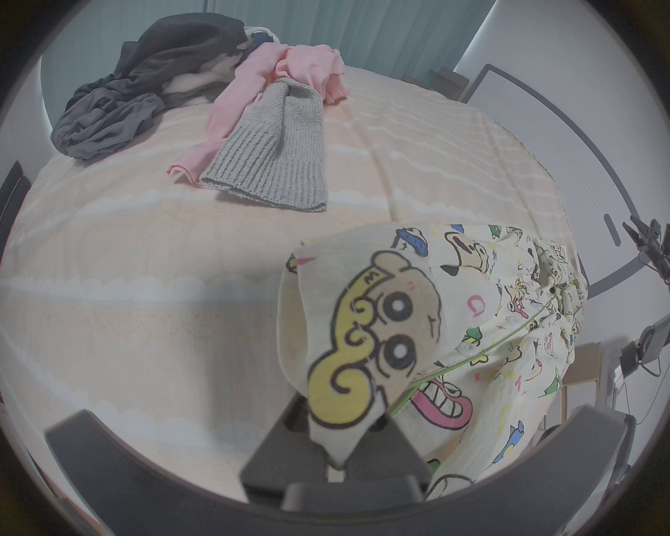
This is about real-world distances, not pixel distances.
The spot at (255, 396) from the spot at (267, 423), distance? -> Roughly 1.5cm
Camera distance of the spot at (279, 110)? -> Roughly 12.5cm
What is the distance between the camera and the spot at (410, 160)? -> Roughly 20.2cm
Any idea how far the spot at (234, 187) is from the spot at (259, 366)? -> Roughly 10.6cm
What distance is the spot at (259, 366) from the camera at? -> Roughly 7.9cm
